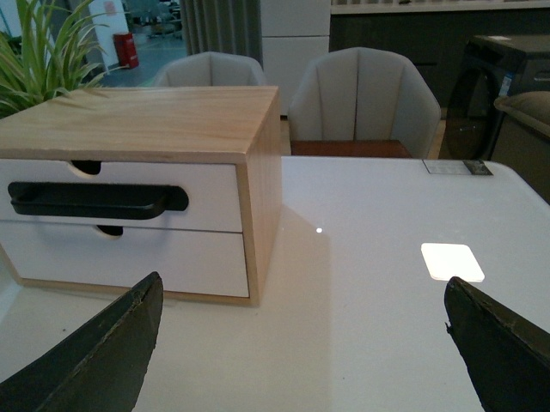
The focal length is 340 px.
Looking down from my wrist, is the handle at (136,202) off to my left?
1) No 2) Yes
2)
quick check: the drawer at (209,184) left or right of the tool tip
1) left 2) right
1)
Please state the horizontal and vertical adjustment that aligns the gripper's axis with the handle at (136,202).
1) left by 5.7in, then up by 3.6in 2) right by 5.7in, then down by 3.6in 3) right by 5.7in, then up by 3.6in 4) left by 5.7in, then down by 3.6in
4)
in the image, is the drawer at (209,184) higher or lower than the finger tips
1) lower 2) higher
2)
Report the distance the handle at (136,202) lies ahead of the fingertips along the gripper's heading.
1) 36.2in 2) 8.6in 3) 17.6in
2)
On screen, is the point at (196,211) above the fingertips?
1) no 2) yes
2)
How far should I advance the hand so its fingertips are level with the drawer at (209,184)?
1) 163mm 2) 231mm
2)
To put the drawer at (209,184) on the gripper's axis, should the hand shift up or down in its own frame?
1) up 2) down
2)
